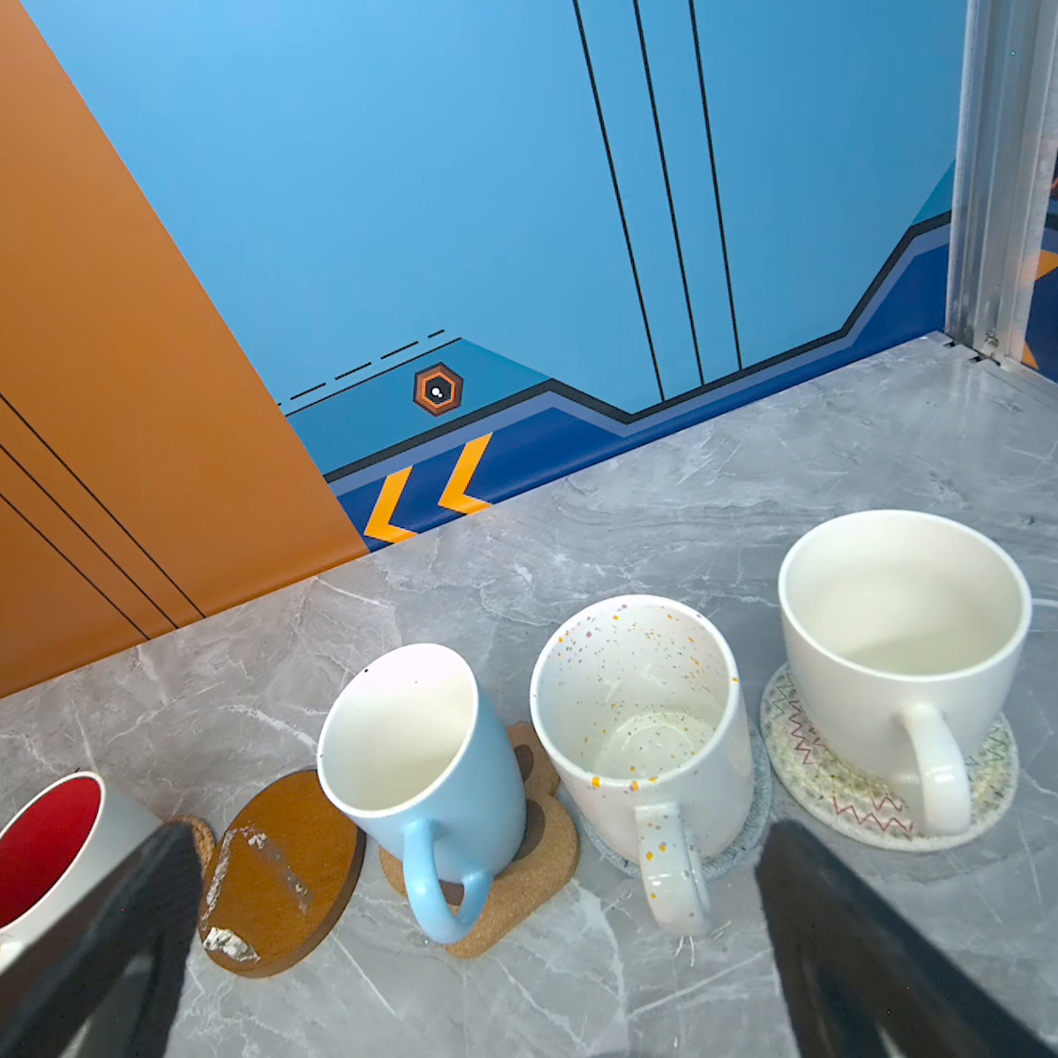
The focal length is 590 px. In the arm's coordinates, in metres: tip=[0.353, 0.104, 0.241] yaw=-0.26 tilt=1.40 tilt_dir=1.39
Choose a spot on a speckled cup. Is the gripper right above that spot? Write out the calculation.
Speckled cup: at (640, 718)
Spot straight below the gripper: below the picture
Offset right in the picture ≈ 0.009 m
Offset up in the picture ≈ 0.157 m
Picture right, in the arm's axes = (cos(yaw), sin(yaw)) = (cos(-0.26), sin(-0.26)) = (0.966, -0.257)
Picture up, in the arm's axes = (-sin(yaw), cos(yaw)) = (0.257, 0.966)
Move = offset right × picture right + offset up × picture up = 0.009 × (0.966, -0.257) + 0.157 × (0.257, 0.966) = (0.049, 0.149) m
Goal = tip + move = (0.353, 0.104) + (0.049, 0.149) = (0.402, 0.253) m
Length of the move = √(0.049² + 0.149²) = 0.157 m
Lined up (within 0.02 m)? 0.157 ≥ 0.02, so no
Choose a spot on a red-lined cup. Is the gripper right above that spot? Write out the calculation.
Red-lined cup: at (99, 813)
Spot straight below the gripper: below the picture
Offset right in the picture ≈ -0.295 m
Offset up in the picture ≈ 0.130 m
Picture right, in the arm's axes = (cos(yaw), sin(yaw)) = (cos(-0.26), sin(-0.26)) = (0.966, -0.257)
Picture up, in the arm's axes = (-sin(yaw), cos(yaw)) = (0.257, 0.966)
Move = offset right × picture right + offset up × picture up = -0.295 × (0.966, -0.257) + 0.130 × (0.257, 0.966) = (-0.252, 0.201) m
Goal = tip + move = (0.353, 0.104) + (-0.252, 0.201) = (0.101, 0.305) m
Length of the move = √((-0.252)² + 0.201²) = 0.322 m
Lined up (within 0.02 m)? 0.322 ≥ 0.02, so no
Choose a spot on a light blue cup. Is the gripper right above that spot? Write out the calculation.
Light blue cup: at (416, 762)
Spot straight below the gripper: below the picture
Offset right in the picture ≈ -0.110 m
Offset up in the picture ≈ 0.136 m
Picture right, in the arm's axes = (cos(yaw), sin(yaw)) = (cos(-0.26), sin(-0.26)) = (0.966, -0.257)
Picture up, in the arm's axes = (-sin(yaw), cos(yaw)) = (0.257, 0.966)
Move = offset right × picture right + offset up × picture up = -0.110 × (0.966, -0.257) + 0.136 × (0.257, 0.966) = (-0.071, 0.160) m
Goal = tip + move = (0.353, 0.104) + (-0.071, 0.160) = (0.282, 0.264) m
Length of the move = √((-0.071)² + 0.160²) = 0.175 m
Lined up (within 0.02 m)? 0.175 ≥ 0.02, so no
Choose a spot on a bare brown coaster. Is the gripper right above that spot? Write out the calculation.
Bare brown coaster: at (293, 850)
Spot straight below the gripper: below the picture
Offset right in the picture ≈ -0.215 m
Offset up in the picture ≈ 0.129 m
Picture right, in the arm's axes = (cos(yaw), sin(yaw)) = (cos(-0.26), sin(-0.26)) = (0.966, -0.257)
Picture up, in the arm's axes = (-sin(yaw), cos(yaw)) = (0.257, 0.966)
Move = offset right × picture right + offset up × picture up = -0.215 × (0.966, -0.257) + 0.129 × (0.257, 0.966) = (-0.175, 0.180) m
Goal = tip + move = (0.353, 0.104) + (-0.175, 0.180) = (0.178, 0.284) m
Length of the move = √((-0.175)² + 0.180²) = 0.251 m
Lined up (within 0.02 m)? 0.251 ≥ 0.02, so no
